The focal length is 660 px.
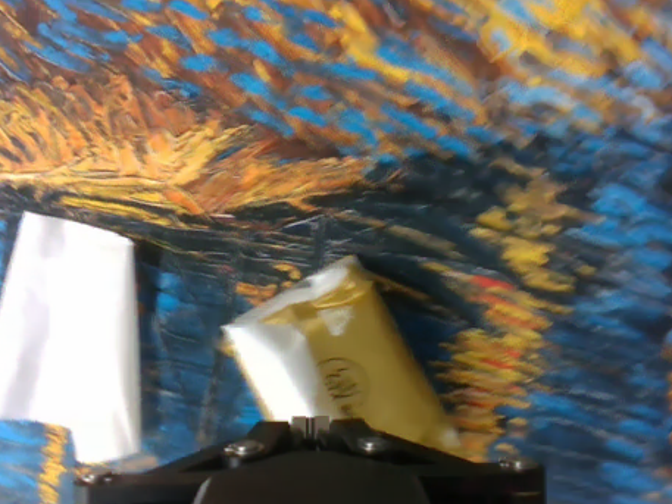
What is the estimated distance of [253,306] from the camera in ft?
1.356

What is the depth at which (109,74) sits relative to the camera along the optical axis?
0.401 metres

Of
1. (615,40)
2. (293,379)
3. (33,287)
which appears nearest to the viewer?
(293,379)

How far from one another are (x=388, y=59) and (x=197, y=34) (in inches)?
4.53

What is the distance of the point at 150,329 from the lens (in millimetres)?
418

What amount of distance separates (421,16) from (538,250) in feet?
0.503

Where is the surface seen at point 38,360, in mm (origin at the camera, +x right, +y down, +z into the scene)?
(-186, 68, 416)

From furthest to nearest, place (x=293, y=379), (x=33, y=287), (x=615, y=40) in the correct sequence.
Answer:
(x=33, y=287)
(x=615, y=40)
(x=293, y=379)

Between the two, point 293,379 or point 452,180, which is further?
point 452,180

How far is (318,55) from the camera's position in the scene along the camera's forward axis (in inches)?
15.43

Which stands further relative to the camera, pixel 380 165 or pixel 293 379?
pixel 380 165

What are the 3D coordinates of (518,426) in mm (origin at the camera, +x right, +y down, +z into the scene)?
(111, 107, 411)

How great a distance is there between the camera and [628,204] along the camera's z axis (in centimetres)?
39.0

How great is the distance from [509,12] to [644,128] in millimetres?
102

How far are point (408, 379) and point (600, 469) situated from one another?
145 millimetres

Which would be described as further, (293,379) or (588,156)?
(588,156)

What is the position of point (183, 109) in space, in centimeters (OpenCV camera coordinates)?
(-9.3, -8.7, 40.1)

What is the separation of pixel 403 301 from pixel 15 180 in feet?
0.831

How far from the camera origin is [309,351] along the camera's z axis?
349 mm

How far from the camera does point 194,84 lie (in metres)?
0.399

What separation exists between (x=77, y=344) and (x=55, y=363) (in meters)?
0.021

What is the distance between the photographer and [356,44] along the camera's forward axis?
390 millimetres

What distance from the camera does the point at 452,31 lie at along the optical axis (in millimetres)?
385
